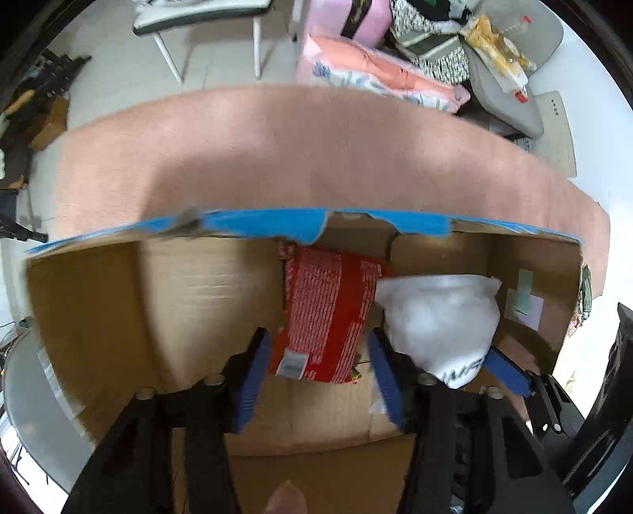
Prompt: Estimate the distance from the camera to the red packet. It may not be in the frame, in which case answer "skip".
Response: 14.7 cm

Prompt: quick check: the white plastic bag or pixel (459, 153) closer to cam? It may not be in the frame, in which case answer "skip".
Response: the white plastic bag

Prompt: Not the pixel distance, the real one: how far is pixel (443, 87) from pixel (396, 377)?
Response: 80.5 cm

